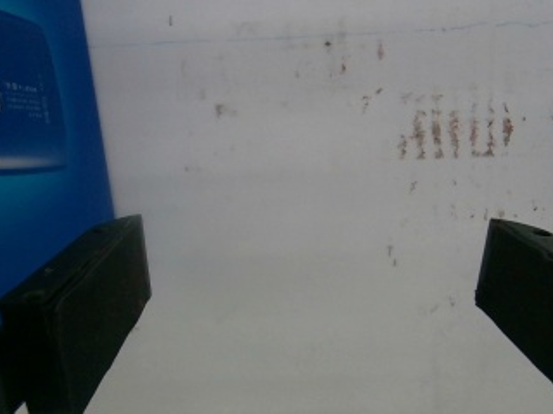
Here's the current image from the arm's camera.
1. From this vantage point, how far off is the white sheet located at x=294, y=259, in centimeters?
It's roughly 25.4 centimeters from the lens.
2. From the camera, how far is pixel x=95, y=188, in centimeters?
That's 22.2 centimeters.
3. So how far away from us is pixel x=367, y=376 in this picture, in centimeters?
Estimated at 27.4 centimeters.
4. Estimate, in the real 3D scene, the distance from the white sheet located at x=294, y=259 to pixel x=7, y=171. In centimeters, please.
It's about 16.7 centimeters.
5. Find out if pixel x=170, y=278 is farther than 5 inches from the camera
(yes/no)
Yes
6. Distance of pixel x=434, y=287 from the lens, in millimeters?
259 millimeters.
